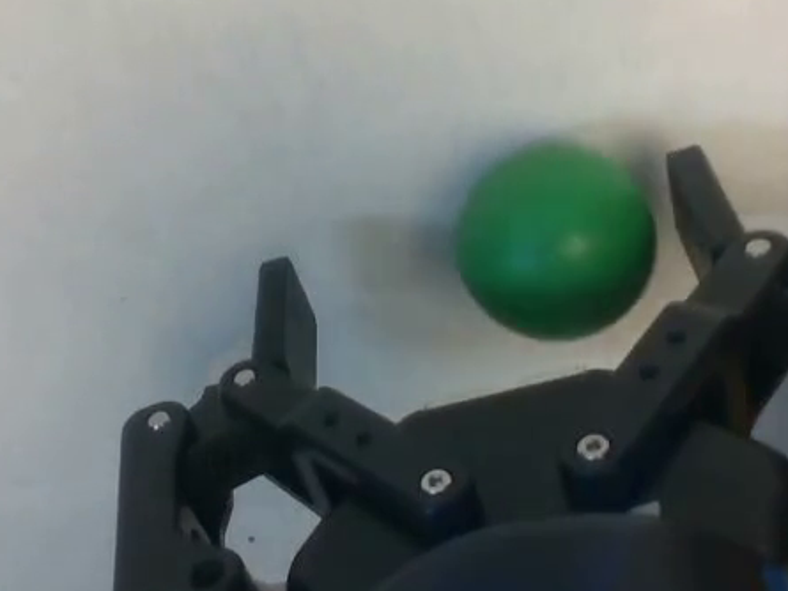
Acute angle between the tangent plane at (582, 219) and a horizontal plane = 51°
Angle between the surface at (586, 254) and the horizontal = 31°
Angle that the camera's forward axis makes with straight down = 36°
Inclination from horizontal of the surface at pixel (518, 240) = 45°
